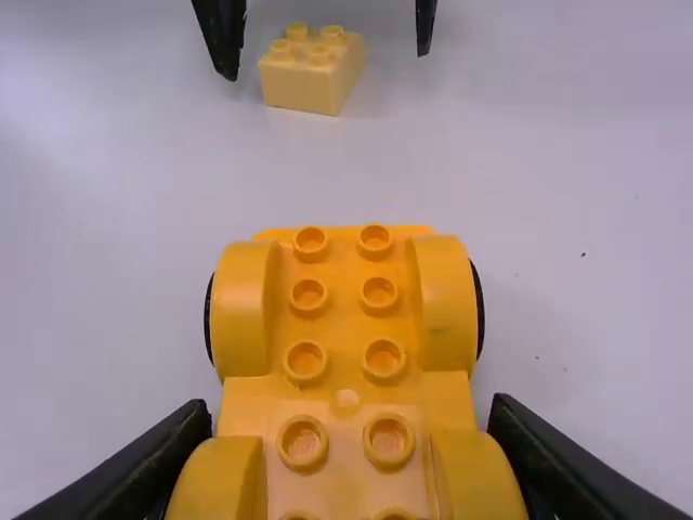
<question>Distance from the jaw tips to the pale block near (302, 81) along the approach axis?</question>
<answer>11.7 cm or so.</answer>
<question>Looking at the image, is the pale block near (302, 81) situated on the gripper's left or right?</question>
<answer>Left, as far as I can tell.</answer>
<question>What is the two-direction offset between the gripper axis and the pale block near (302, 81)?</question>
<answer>Shift 2.0 cm to the left and 6.5 cm up.</answer>
